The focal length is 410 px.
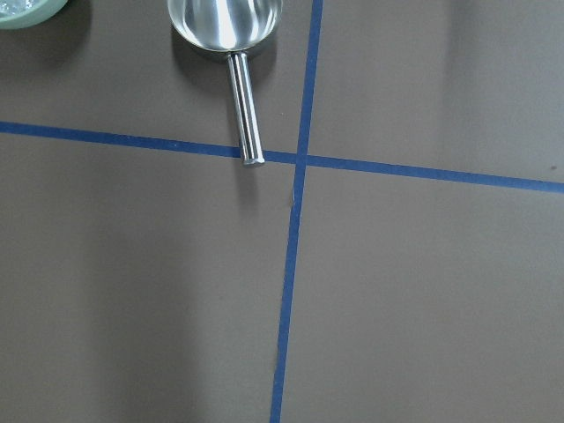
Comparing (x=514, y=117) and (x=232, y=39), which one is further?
(x=514, y=117)

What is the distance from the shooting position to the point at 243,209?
385 mm

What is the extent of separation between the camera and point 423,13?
1.308 feet

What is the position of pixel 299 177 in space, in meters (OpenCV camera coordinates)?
(0.015, -0.031, 0.390)

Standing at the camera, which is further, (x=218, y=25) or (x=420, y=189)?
(x=420, y=189)

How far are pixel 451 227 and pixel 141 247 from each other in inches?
11.81

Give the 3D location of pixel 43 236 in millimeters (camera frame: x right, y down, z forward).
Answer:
(-217, 24, 368)

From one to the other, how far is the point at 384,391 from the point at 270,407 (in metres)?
0.113

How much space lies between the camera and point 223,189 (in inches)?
15.08

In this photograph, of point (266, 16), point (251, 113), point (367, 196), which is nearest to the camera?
point (251, 113)

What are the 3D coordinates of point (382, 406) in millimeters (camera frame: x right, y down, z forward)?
(98, 194, 401)

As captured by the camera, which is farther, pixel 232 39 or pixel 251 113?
pixel 232 39

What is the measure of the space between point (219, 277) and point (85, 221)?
132mm

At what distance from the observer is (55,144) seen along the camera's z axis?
36.8cm

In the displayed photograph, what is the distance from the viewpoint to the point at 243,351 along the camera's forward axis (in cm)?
38.8

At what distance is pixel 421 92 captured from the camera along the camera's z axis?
1.311 ft

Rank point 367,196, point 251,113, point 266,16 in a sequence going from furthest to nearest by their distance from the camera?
point 367,196
point 266,16
point 251,113

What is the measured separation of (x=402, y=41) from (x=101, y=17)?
283mm

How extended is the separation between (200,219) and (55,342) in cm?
17.2

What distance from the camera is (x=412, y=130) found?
1.311 ft

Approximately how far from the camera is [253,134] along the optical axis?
330mm

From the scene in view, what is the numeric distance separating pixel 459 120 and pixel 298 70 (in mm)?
167

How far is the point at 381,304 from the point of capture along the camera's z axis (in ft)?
1.310
